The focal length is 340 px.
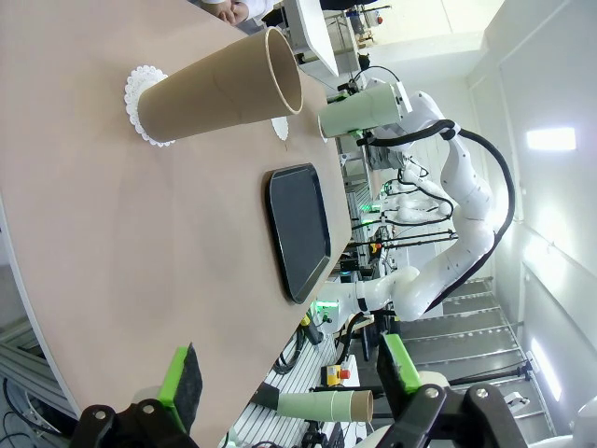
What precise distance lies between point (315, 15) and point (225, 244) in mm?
1439

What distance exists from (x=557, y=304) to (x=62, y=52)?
13.261 feet

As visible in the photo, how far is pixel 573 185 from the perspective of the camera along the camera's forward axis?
229.8 cm

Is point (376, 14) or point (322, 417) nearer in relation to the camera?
point (322, 417)

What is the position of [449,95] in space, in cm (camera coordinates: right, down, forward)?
(213.5, -185.3, 417.1)

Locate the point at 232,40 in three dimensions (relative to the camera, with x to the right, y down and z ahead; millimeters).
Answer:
(-115, -337, 538)

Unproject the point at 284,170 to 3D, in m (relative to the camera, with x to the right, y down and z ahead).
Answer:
(-0.023, -0.113, 0.661)

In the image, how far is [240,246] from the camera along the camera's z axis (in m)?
0.491

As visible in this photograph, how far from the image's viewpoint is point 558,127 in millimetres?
2377

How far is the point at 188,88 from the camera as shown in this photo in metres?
0.285

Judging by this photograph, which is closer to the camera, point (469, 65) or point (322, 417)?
point (322, 417)

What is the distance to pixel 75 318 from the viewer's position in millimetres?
222

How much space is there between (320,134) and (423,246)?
2.048 m

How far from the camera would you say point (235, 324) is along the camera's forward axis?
1.466 feet

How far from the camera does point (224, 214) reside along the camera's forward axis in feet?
1.505

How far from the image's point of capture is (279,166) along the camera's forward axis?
0.673 meters

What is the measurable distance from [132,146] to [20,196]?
0.454 ft

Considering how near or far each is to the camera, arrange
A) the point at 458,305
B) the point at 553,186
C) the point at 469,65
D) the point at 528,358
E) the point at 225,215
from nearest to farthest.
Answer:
the point at 225,215, the point at 553,186, the point at 528,358, the point at 469,65, the point at 458,305

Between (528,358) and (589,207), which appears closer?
(589,207)

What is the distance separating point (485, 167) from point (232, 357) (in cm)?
418.0

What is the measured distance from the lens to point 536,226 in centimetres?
318.4

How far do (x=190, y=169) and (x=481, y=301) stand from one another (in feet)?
17.130

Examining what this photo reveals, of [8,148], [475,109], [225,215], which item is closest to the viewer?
[8,148]
